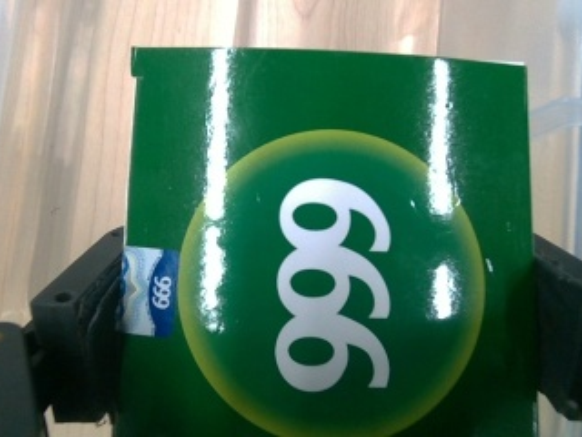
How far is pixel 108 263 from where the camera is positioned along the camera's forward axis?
0.073 metres

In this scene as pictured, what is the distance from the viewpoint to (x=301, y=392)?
0.070 m

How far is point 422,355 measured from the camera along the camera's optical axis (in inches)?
2.83

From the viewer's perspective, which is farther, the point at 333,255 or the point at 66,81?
the point at 66,81

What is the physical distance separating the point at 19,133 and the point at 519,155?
0.216 m

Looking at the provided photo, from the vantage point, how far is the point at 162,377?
0.233 feet

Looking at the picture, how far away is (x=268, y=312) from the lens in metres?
0.071

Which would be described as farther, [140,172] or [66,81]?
[66,81]

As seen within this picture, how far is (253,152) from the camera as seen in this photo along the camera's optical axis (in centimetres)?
7.3

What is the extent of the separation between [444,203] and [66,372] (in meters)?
0.073

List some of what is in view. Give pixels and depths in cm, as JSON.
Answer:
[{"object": "small carton", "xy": [324, 244], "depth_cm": 7.2}]

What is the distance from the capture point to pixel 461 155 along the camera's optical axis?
0.245 ft

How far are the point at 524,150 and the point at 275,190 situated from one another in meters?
0.048

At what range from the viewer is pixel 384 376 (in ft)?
0.233

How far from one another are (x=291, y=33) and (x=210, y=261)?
6.27 inches

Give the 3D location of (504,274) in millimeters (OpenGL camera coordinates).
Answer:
(39, -10, -75)

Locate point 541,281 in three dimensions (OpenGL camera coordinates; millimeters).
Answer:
(46, -12, -75)
